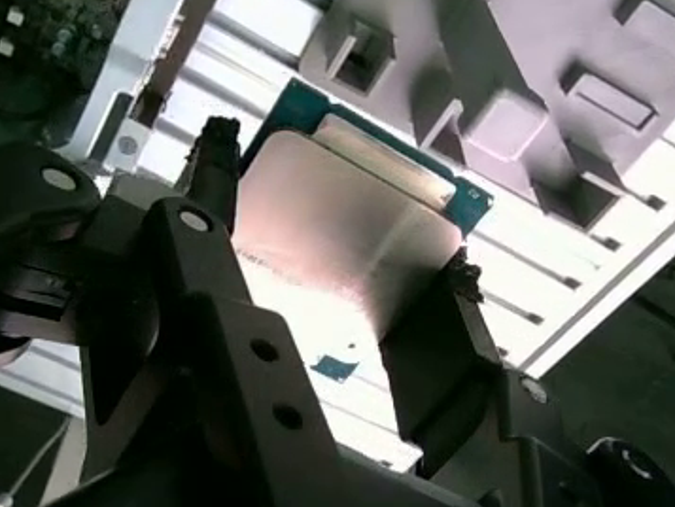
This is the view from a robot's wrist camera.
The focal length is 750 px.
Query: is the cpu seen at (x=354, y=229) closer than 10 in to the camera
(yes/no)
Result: yes
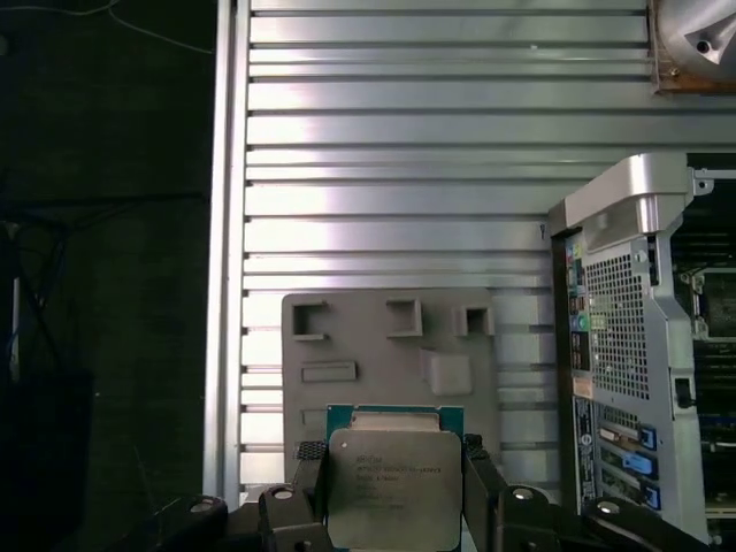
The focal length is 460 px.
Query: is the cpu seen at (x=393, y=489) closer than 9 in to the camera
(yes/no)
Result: yes
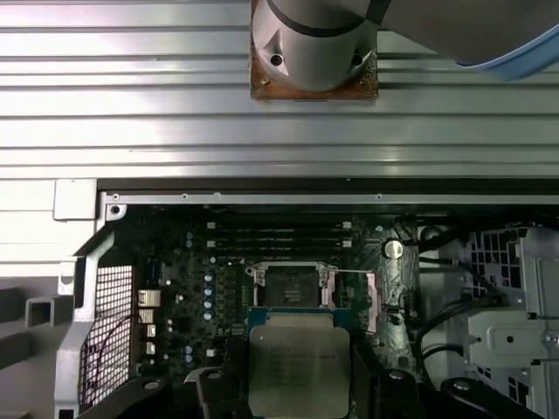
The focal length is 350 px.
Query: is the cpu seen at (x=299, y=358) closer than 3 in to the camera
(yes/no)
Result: no
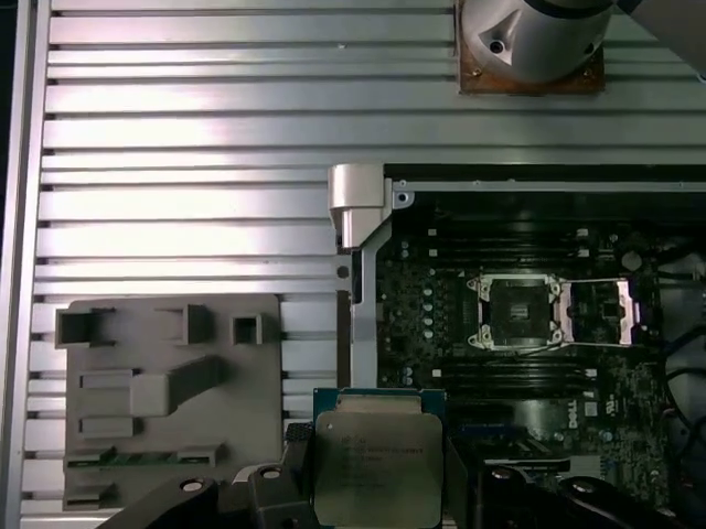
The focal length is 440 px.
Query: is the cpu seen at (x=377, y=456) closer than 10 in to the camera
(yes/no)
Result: yes
